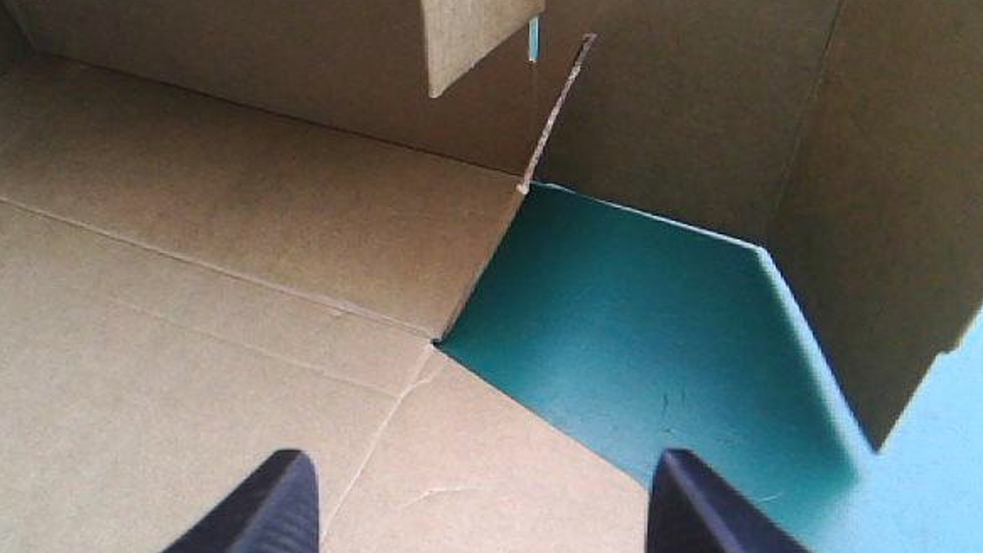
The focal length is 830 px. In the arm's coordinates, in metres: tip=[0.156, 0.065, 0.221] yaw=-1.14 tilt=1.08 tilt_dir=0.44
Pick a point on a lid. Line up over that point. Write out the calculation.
Lid: at (186, 348)
Spot straight below the gripper: below the picture
Offset right in the picture ≈ -0.109 m
Offset up in the picture ≈ 0.132 m
Picture right, in the arm's axes = (cos(yaw), sin(yaw)) = (cos(-1.14), sin(-1.14)) = (0.418, -0.909)
Picture up, in the arm's axes = (-sin(yaw), cos(yaw)) = (0.909, 0.418)
Move = offset right × picture right + offset up × picture up = -0.109 × (0.418, -0.909) + 0.132 × (0.909, 0.418) = (0.074, 0.154) m
Target = tip + move = (0.156, 0.065) + (0.074, 0.154) = (0.230, 0.219) m
Distance to move = √(0.074² + 0.154²) = 0.171 m
Lined up already (within 0.02 m)? 0.171 ≥ 0.02, so no
